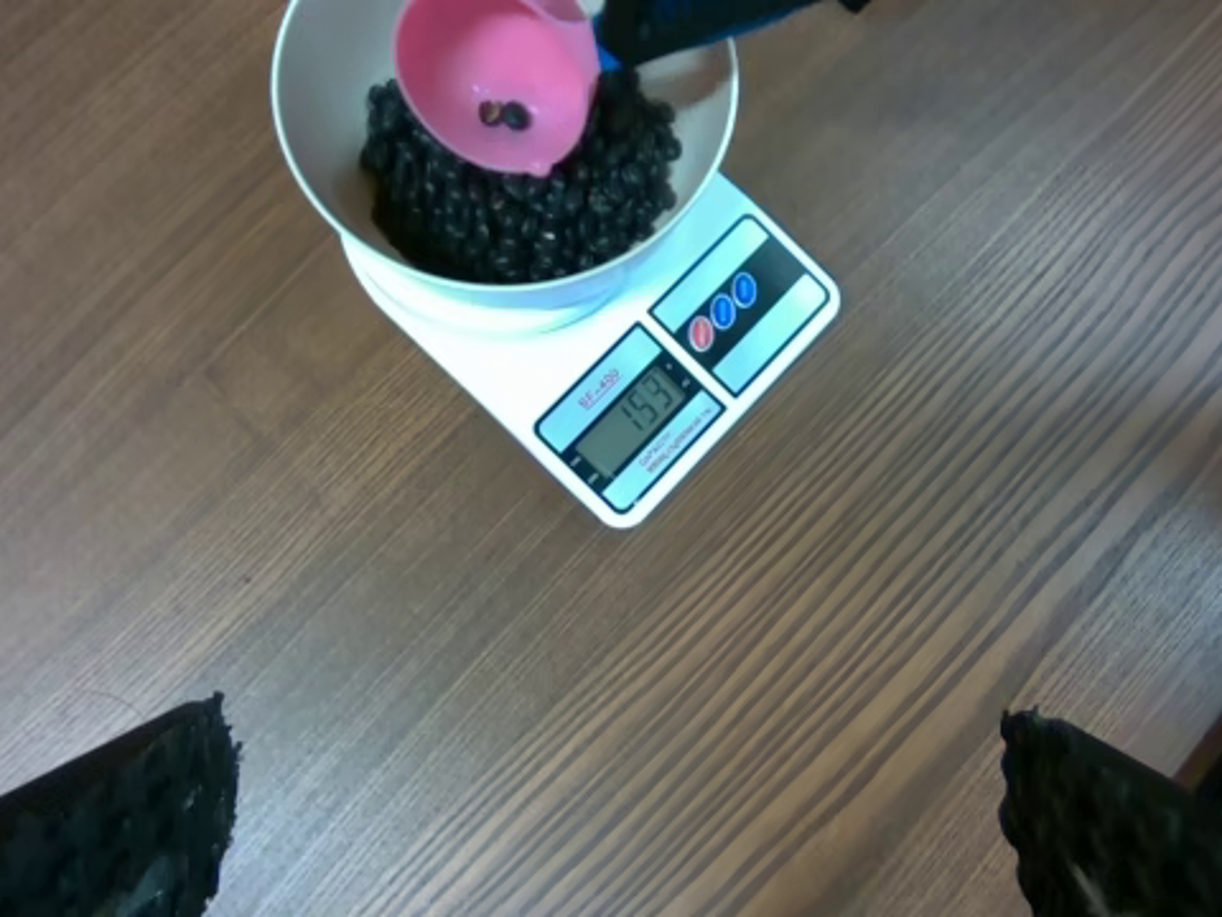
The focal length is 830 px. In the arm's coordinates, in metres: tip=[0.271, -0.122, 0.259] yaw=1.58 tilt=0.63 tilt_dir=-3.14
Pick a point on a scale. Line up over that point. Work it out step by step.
Scale: at (619, 383)
Going straight down, the gripper lands at: (628, 647)
Error right in the picture ≈ -0.006 m
Error up in the picture ≈ 0.113 m
Picture right, in the arm's axes = (cos(yaw), sin(yaw)) = (cos(1.58), sin(1.58)) = (-0.009, 1.000)
Picture up, in the arm's axes = (-sin(yaw), cos(yaw)) = (-1.000, -0.009)
Move = error right · picture right + error up · picture up = -0.006 · (-0.009, 1.000) + 0.113 · (-1.000, -0.009) = (-0.113, -0.007) m
New position = tip + move = (0.271, -0.122) + (-0.113, -0.007) = (0.158, -0.129) m
Distance to move = √((-0.113)² + (-0.007)²) = 0.113 m
Lined up already (within 0.02 m)? 0.113 ≥ 0.02, so no
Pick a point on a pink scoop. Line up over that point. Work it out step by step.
Pink scoop: at (500, 52)
Going straight down, the gripper lands at: (628, 647)
Error right in the picture ≈ -0.048 m
Error up in the picture ≈ 0.208 m
Picture right, in the arm's axes = (cos(yaw), sin(yaw)) = (cos(1.58), sin(1.58)) = (-0.009, 1.000)
Picture up, in the arm's axes = (-sin(yaw), cos(yaw)) = (-1.000, -0.009)
Move = error right · picture right + error up · picture up = -0.048 · (-0.009, 1.000) + 0.208 · (-1.000, -0.009) = (-0.208, -0.050) m
New position = tip + move = (0.271, -0.122) + (-0.208, -0.050) = (0.063, -0.172) m
Distance to move = √((-0.208)² + (-0.050)²) = 0.214 m
Lined up already (within 0.02 m)? 0.214 ≥ 0.02, so no
